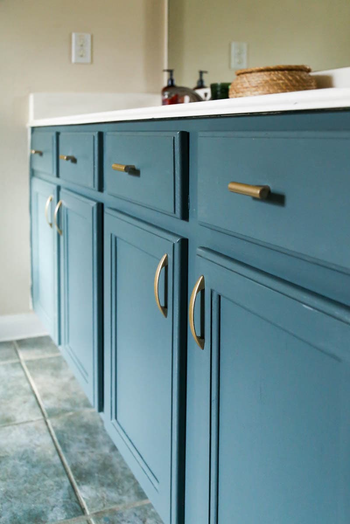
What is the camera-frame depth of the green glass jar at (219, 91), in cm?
188.5
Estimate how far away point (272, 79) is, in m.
1.483
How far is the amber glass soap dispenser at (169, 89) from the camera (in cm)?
207.0
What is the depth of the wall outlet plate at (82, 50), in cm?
248.4
